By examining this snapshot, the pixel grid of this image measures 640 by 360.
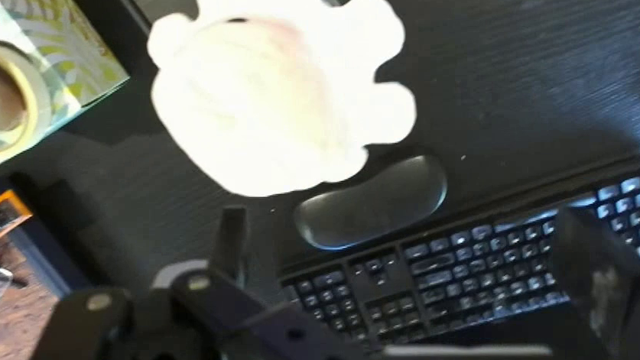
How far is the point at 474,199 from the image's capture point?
636mm

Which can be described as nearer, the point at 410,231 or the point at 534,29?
the point at 534,29

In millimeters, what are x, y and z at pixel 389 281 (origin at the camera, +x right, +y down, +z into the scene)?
(79, 116, 644)

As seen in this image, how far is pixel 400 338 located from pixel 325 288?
4.25 inches

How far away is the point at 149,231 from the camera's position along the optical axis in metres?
0.656

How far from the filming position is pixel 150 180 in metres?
0.631

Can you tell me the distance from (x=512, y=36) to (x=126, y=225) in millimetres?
473

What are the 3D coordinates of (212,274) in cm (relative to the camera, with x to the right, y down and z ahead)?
(-2.3, 2.0, 11.8)

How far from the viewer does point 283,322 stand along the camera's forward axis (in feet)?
0.312

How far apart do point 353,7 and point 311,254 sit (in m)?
0.387

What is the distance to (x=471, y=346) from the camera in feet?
2.184

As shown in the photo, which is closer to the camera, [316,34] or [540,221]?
[316,34]

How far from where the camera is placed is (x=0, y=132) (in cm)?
47.5

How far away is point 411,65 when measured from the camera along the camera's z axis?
583 millimetres

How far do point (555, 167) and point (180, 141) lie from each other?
45.4 centimetres

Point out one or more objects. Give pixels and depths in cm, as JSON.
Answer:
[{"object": "leaf-patterned box", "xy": [63, 43], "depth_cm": 49.3}, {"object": "tape roll", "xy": [37, 98], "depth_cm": 44.4}]

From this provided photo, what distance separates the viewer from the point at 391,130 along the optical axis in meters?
0.353

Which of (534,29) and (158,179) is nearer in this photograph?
(534,29)
